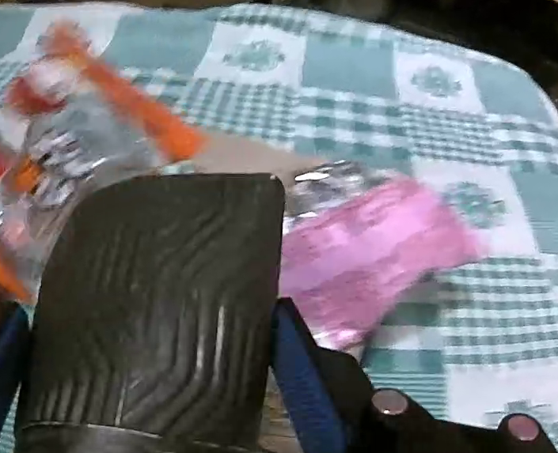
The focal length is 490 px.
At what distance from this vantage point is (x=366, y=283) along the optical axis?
6.74 inches

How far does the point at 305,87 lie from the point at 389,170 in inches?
3.96

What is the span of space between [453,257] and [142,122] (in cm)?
13.3

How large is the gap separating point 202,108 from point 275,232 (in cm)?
21.6

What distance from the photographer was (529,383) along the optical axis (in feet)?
0.674

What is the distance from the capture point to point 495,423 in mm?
189

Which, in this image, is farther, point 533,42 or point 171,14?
point 533,42

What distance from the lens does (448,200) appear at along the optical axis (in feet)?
0.949

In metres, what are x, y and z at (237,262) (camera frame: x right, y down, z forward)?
(-0.009, 0.008, 0.109)

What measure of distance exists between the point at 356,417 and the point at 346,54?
0.365 metres

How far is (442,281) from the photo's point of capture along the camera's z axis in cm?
24.4

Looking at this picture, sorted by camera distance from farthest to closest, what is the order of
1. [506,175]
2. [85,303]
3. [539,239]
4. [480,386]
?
[506,175]
[539,239]
[480,386]
[85,303]

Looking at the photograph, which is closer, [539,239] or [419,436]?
[419,436]

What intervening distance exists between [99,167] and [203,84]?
0.602ft

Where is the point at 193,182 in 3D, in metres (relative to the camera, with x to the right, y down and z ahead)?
(-0.021, -0.011, 0.116)

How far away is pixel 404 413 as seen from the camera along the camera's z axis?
8.0 cm

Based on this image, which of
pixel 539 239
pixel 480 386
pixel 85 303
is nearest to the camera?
pixel 85 303

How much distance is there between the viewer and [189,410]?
0.303 feet

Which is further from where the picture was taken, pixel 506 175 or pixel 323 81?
pixel 323 81

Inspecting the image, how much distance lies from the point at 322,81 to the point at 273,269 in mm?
277

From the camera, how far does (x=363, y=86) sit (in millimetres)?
371

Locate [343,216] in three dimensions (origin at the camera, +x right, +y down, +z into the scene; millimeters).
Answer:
(22, -3, 167)

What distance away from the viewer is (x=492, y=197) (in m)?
0.300
